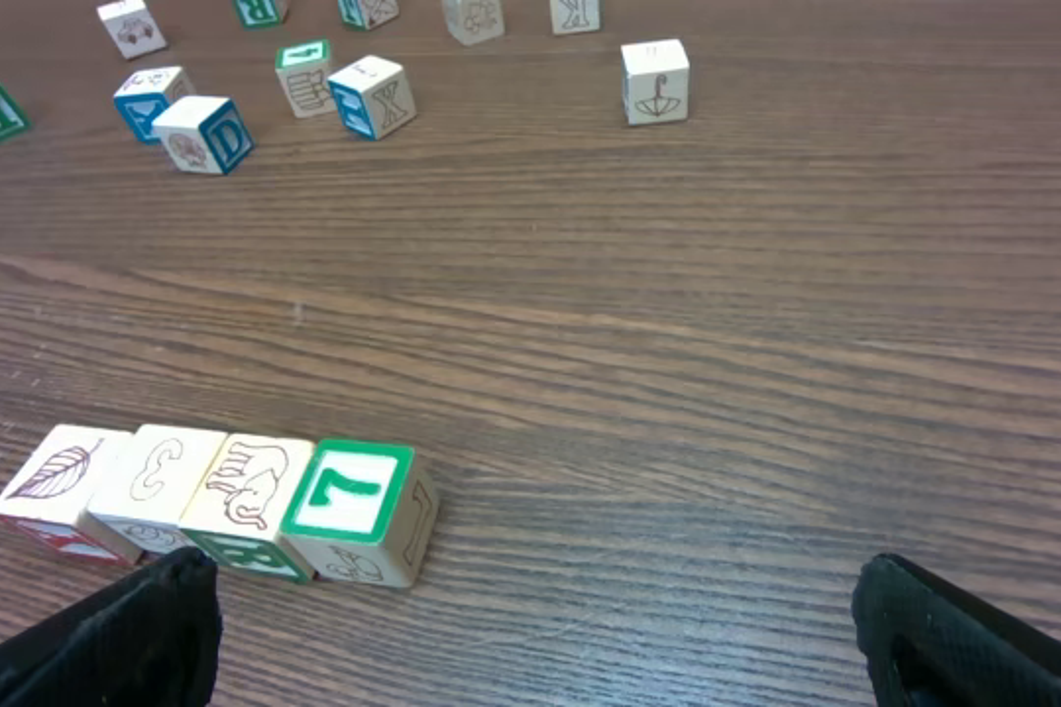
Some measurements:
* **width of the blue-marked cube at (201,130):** 4.2 cm
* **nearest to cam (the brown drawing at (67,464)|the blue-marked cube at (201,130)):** the brown drawing
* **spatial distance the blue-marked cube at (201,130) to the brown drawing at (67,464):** 20.3 cm
